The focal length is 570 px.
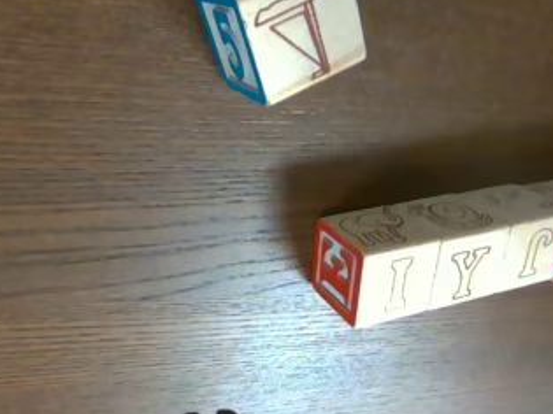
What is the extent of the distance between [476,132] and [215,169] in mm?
105

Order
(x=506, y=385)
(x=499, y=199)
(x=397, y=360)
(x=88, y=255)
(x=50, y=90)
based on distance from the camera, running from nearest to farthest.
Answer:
(x=50, y=90) → (x=88, y=255) → (x=499, y=199) → (x=397, y=360) → (x=506, y=385)

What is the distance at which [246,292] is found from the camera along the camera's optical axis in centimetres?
20.6

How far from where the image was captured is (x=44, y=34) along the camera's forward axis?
14.4cm

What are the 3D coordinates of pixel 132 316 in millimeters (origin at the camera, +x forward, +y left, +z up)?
(188, 49, -37)

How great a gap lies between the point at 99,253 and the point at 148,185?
0.027m

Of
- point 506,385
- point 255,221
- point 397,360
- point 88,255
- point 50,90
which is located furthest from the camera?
point 506,385

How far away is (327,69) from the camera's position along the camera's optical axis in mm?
151

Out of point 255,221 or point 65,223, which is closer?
point 65,223

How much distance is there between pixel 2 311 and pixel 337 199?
0.119m

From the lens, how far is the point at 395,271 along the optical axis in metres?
0.191

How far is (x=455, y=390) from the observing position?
28.7 cm

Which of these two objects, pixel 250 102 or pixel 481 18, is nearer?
pixel 250 102

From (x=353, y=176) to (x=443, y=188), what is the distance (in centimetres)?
4.3

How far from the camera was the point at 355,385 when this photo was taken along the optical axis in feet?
0.830

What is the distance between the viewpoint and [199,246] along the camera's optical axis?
0.622ft

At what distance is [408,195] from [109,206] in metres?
0.113

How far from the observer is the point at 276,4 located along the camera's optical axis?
138mm

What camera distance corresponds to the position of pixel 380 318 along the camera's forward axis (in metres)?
0.197

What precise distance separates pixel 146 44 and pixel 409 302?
0.121 meters

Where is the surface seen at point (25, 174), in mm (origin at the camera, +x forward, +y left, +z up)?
(155, 71, 9)

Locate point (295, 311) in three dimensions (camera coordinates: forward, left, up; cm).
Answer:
(22.1, -0.7, -4.0)
